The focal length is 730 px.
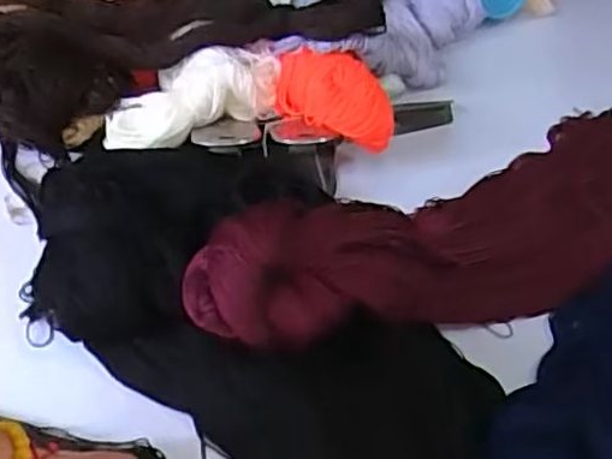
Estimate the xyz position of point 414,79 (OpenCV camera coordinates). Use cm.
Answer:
(9.8, -13.6, 66.7)

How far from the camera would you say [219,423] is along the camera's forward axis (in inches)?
19.93

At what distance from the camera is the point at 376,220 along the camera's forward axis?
53.1cm

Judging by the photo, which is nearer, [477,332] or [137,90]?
[477,332]

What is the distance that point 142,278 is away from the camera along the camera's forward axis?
0.519 m

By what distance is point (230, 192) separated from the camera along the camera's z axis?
1.789 feet

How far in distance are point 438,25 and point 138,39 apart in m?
0.280

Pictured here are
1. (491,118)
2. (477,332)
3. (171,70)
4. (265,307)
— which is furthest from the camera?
(491,118)

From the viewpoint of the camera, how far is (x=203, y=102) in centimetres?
58.8

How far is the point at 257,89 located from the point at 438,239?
0.196 metres

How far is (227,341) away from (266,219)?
0.093 meters

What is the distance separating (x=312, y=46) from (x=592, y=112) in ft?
0.892

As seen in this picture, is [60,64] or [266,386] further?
[60,64]

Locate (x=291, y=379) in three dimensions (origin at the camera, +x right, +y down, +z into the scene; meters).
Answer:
(-0.010, 0.103, 0.505)

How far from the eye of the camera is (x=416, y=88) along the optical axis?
2.207 ft

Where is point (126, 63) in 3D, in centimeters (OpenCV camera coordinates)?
(-14.7, -13.7, 60.4)

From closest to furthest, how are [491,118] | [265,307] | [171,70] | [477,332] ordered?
[265,307], [477,332], [171,70], [491,118]

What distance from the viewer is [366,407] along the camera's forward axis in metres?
0.505

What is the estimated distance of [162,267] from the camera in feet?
1.718

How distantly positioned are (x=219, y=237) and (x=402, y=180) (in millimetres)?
192

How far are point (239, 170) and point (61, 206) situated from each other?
13.2 cm

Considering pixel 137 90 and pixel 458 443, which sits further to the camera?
pixel 137 90

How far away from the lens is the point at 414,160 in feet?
2.067
